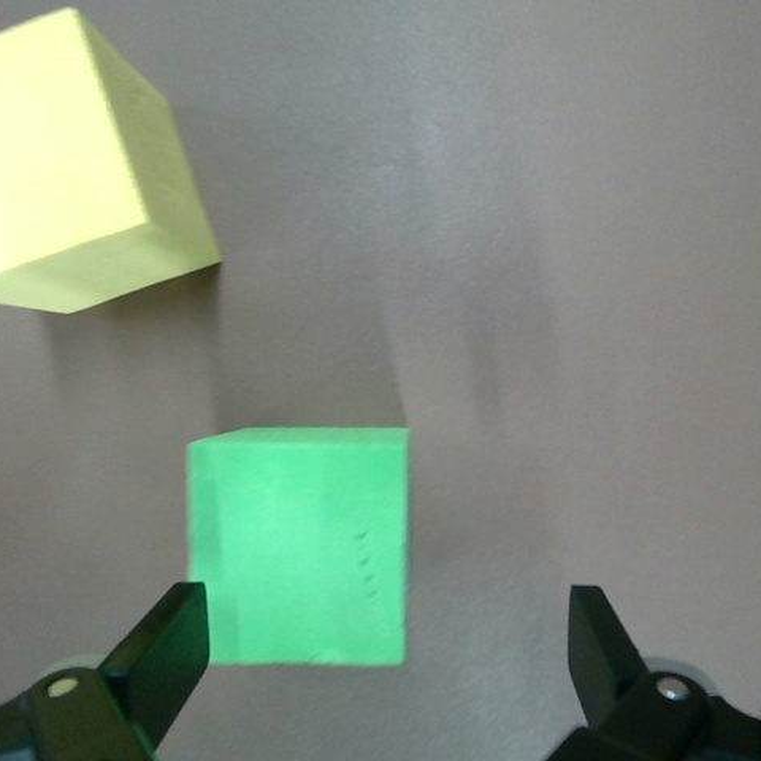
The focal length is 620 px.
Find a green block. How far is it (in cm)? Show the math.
Pixel: (297, 508)
Edges: (191, 546), (405, 546)
Size in pixels = 405 − 191 = 214 px
Physical size ≈ 5.9 cm
Depth = focal length × physical size / size in pixels = 620 × 5.9 / 214 = 17.1 cm
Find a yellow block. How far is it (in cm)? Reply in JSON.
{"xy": [57, 198], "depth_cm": 16.2}
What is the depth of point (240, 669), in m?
0.231
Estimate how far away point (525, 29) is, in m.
0.223
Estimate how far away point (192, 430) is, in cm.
22.7
